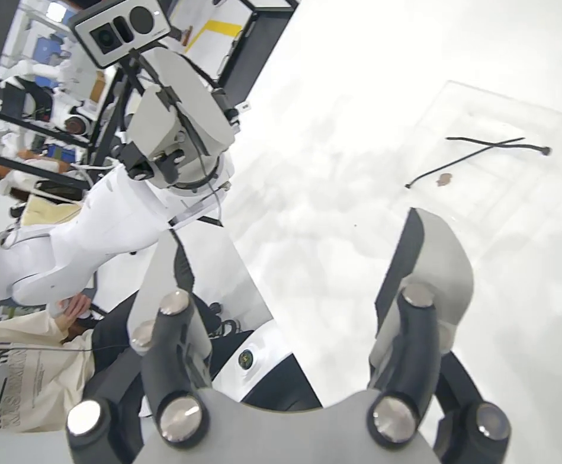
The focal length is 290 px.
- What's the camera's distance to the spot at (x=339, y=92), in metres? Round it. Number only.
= 0.34
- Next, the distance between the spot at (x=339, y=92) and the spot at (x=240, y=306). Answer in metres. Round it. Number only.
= 1.00
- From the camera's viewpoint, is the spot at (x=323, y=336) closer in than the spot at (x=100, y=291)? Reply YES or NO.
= YES.
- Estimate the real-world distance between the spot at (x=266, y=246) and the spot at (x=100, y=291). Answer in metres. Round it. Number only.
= 2.38
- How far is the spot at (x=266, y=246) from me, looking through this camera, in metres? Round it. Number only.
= 0.40
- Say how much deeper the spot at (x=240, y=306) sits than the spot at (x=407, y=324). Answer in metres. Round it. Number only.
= 1.12
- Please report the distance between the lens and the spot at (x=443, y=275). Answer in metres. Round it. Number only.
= 0.08
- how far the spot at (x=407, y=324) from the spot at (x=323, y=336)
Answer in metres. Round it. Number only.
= 0.25
